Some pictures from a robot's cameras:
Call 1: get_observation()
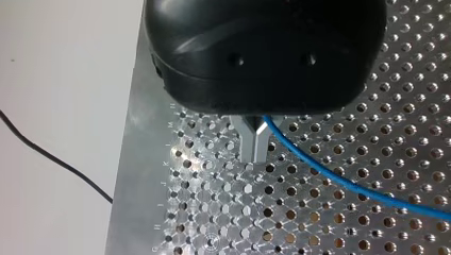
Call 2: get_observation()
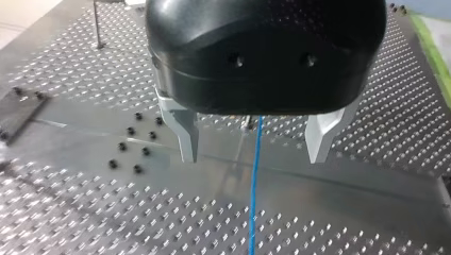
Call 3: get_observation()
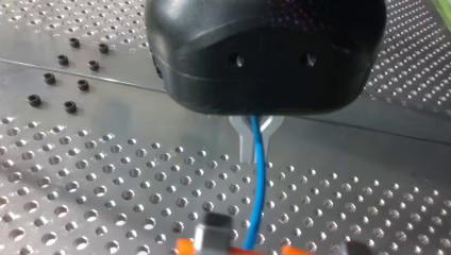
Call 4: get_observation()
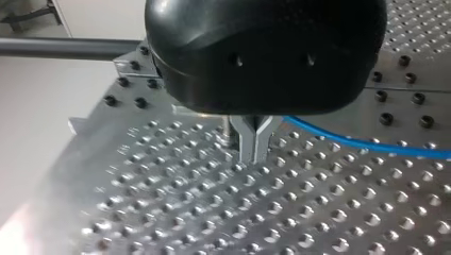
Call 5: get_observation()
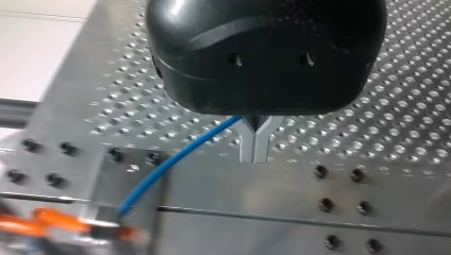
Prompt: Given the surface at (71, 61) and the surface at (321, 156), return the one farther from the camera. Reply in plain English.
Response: The surface at (71, 61), I'd say.

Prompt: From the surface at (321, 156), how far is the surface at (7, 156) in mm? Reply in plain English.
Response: roughly 262 millimetres

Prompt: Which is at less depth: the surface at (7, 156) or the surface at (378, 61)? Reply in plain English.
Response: The surface at (7, 156), I think.

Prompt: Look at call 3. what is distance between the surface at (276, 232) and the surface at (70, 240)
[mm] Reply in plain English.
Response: Roughly 142 millimetres in a straight line.

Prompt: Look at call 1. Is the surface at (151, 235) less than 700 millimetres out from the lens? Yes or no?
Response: yes

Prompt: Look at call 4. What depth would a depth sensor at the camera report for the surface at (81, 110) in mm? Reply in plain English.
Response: About 1382 millimetres from the camera.

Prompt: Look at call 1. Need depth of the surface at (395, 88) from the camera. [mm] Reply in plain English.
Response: I'd say 296 millimetres.

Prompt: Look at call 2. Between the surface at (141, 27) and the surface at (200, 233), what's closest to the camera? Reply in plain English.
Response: It looks like the surface at (200, 233) is nearer.

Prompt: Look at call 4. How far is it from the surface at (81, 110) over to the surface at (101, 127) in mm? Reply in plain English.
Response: Estimated: 1221 millimetres.

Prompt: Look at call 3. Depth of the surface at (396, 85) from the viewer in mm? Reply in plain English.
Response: I'd estimate 408 millimetres.

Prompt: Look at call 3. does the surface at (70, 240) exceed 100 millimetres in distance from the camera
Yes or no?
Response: yes

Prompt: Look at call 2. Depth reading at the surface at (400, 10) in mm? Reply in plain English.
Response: 914 millimetres, roughly.

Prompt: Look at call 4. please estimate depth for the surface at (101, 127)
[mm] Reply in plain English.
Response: It's 281 millimetres away.

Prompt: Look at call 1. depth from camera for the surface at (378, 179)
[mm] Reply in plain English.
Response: It's roughly 282 millimetres from the lens.

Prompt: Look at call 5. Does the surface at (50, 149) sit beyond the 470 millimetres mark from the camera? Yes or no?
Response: no

